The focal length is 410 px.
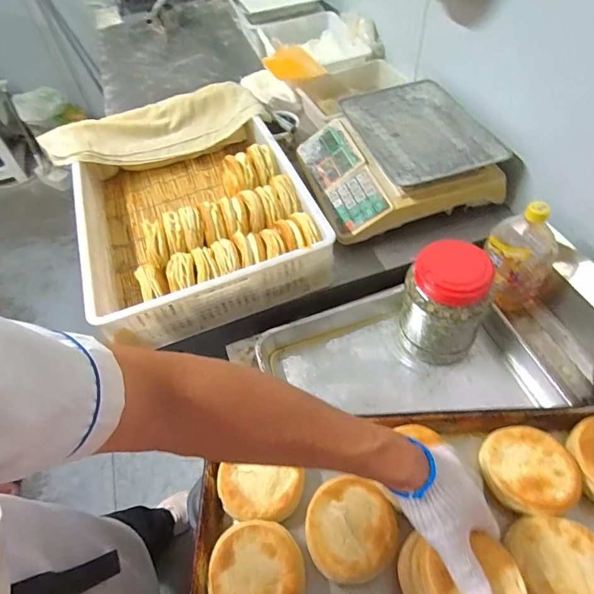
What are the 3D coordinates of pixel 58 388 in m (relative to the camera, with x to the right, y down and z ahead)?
(-0.147, 0.056, 0.254)

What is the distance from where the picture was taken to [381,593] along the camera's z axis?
46.1cm

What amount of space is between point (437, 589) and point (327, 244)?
472 mm

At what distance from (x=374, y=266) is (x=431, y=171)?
209mm

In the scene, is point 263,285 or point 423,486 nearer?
point 423,486

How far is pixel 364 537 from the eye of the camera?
48.0 cm

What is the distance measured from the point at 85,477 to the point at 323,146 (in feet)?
4.486

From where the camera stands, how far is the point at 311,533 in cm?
49.4

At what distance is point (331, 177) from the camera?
91.1 centimetres

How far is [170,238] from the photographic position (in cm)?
74.5

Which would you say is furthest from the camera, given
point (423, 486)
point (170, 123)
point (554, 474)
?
point (170, 123)

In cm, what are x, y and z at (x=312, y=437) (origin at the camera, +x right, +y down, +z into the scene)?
(1.3, 11.7, 34.4)

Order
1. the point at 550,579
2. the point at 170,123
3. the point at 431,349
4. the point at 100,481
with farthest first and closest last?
the point at 100,481 > the point at 170,123 > the point at 431,349 > the point at 550,579

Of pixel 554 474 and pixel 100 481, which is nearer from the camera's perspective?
pixel 554 474

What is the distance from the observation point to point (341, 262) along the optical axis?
0.807m

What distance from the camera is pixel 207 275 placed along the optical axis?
671 mm

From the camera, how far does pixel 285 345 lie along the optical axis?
0.731 metres

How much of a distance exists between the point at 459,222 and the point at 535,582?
627 millimetres

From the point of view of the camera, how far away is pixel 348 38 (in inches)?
52.95

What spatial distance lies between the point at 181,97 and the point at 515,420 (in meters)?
1.025

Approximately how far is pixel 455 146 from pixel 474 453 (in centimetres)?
58.9

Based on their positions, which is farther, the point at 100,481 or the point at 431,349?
the point at 100,481

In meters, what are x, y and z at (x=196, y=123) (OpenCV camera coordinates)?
(-0.253, -0.437, 1.035)
